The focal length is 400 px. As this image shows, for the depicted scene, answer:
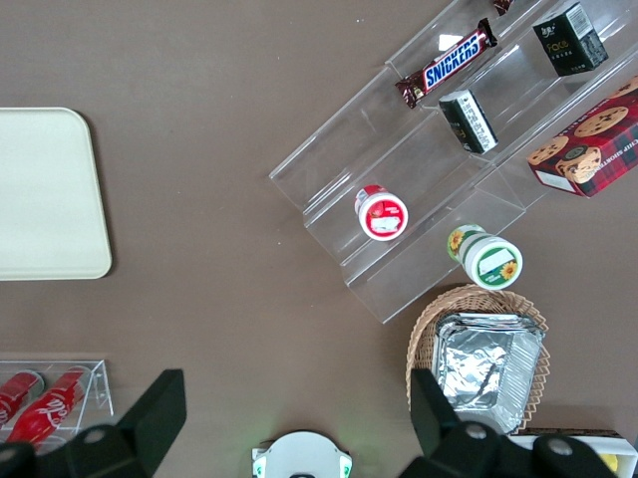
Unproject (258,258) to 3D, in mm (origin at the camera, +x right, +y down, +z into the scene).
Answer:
(-106, 36, 631)

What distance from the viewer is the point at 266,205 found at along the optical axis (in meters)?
0.608

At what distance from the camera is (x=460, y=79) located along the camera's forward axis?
53.5 centimetres

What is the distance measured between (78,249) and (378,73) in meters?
0.523

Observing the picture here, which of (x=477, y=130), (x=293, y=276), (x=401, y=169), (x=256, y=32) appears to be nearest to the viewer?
(x=477, y=130)

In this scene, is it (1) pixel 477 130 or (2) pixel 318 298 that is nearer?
(1) pixel 477 130

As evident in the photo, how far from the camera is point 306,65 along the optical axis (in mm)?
548

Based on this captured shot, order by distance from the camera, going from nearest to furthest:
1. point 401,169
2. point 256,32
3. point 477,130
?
point 477,130, point 256,32, point 401,169

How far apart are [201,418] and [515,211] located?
629 millimetres

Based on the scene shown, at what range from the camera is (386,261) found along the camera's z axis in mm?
582

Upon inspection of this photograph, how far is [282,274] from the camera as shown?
25.29 inches

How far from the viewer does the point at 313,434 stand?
0.730 metres

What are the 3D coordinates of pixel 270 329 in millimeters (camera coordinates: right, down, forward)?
(-92, 158, 671)

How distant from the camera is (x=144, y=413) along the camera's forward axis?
113 millimetres

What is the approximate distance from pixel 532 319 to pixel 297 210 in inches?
15.87

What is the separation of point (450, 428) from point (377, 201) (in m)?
0.302

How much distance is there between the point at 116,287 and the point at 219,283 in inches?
6.53

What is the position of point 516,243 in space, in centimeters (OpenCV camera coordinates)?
(30.8, 1.2, 63.9)

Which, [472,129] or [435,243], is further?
[435,243]

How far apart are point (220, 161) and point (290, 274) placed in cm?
20.7

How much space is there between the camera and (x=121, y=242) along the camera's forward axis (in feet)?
2.024

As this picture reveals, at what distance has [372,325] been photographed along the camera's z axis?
2.216ft

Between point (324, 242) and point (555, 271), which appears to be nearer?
point (324, 242)
